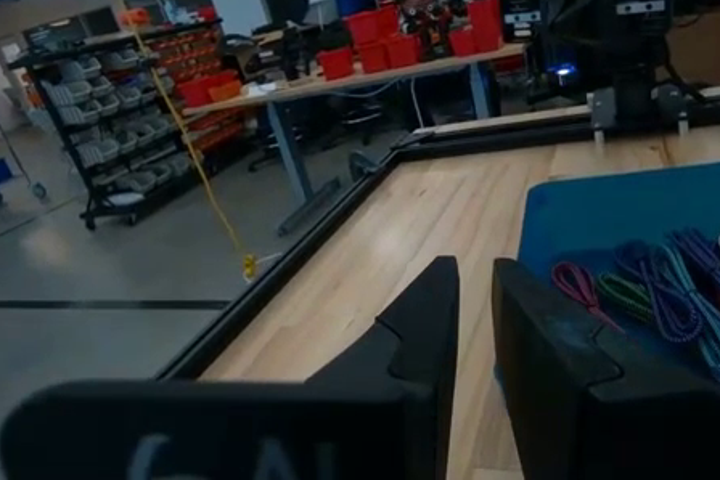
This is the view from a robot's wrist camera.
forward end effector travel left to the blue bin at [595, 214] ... 12.2 inches.
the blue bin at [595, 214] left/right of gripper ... Right.
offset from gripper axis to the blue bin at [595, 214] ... 4.8 inches to the right, 4.3 inches down.
